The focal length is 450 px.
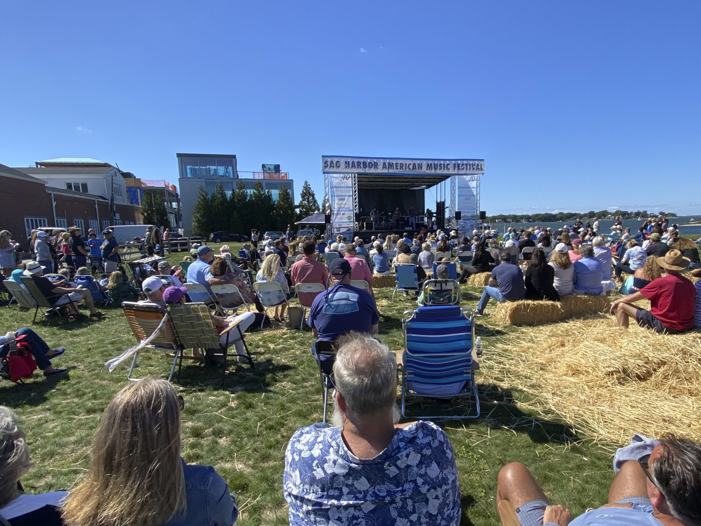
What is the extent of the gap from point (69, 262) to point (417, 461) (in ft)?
51.1

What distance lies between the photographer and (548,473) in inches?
125

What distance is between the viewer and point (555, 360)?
5.41m

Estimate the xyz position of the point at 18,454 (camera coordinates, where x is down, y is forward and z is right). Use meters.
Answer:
(0.66, 1.61, -1.13)

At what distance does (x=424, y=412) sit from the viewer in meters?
4.27

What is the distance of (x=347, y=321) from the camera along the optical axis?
428 cm

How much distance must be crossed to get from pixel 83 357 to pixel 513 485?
6.47m

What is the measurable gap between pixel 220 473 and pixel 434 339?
6.97 ft

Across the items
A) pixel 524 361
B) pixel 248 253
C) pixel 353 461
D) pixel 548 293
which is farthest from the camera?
pixel 248 253

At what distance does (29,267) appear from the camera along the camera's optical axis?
10612mm

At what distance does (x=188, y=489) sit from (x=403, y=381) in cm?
270

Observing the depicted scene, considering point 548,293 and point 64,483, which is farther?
point 548,293

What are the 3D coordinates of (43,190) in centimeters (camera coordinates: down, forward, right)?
(-523, 3632, -2281)

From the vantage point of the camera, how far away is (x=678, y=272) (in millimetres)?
5258

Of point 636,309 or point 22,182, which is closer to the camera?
point 636,309

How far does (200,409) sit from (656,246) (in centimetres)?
987

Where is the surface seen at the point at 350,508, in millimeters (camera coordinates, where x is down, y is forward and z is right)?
(890, 1570, 7)

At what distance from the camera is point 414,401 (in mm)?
4611

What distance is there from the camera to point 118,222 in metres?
49.6

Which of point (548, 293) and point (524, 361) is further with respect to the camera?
point (548, 293)

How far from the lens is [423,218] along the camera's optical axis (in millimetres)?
34673

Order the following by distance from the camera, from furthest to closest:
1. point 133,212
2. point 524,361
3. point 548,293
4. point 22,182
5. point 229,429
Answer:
point 133,212 → point 22,182 → point 548,293 → point 524,361 → point 229,429

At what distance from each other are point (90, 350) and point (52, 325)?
247 centimetres
